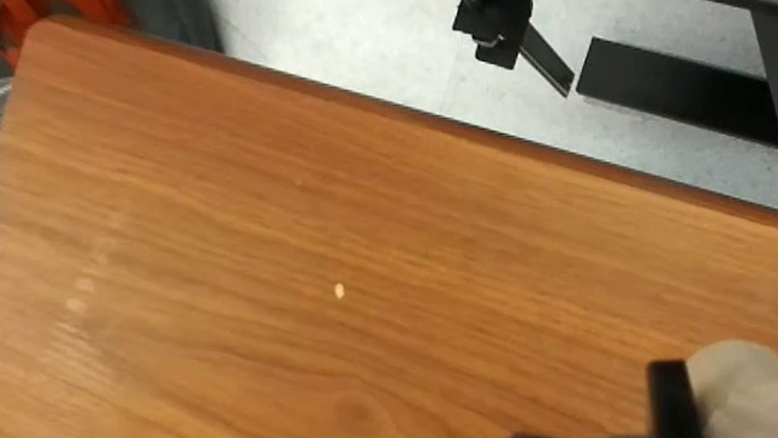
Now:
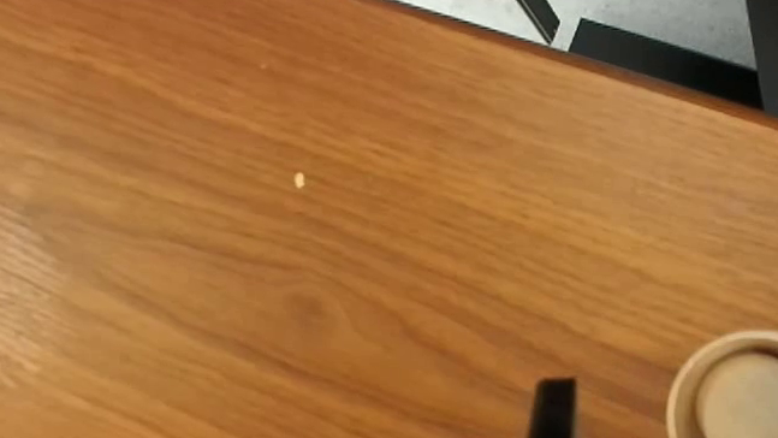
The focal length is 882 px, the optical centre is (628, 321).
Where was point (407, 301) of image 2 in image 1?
[448, 405]
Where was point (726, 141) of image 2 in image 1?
[746, 245]
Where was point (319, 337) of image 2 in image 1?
out of view
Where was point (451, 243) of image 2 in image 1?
[487, 349]
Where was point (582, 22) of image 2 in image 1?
[592, 42]
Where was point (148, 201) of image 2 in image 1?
[198, 314]
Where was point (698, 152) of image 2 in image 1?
[718, 256]
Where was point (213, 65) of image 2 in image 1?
[252, 182]
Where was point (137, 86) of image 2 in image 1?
[182, 204]
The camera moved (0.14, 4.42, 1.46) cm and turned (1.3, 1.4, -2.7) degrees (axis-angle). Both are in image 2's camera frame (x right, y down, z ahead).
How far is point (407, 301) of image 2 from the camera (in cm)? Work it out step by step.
In image 1: (448, 405)
Lens distortion: small
Corrected for the turn = (448, 405) rotated by (-1.3, -1.4, 2.7) degrees = (421, 417)
Parallax in y = 417 - 301 = 116 px
Pixels from centre = 417 - 321 = 96 px
Depth = (focal length * move down - pixels from centre * move ahead) / parallax = (882 * 4.42 - 96 * 1.46) / 116 = (3898.44 - 140.16) / 116 = 3758.28 / 116 = 32.4 cm
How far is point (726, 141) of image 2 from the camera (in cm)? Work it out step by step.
In image 1: (746, 245)
Lens distortion: small
Corrected for the turn = (746, 245) rotated by (-1.3, -1.4, 2.7) degrees = (727, 270)
Parallax in y = 270 - 141 = 129 px
Pixels from centre = 270 - 321 = -51 px
Depth = (focal length * move down - pixels from centre * move ahead) / parallax = (882 * 4.42 - (-51) * 1.46) / 129 = (3898.44 - (-74.46)) / 129 = 3972.9 / 129 = 30.8 cm
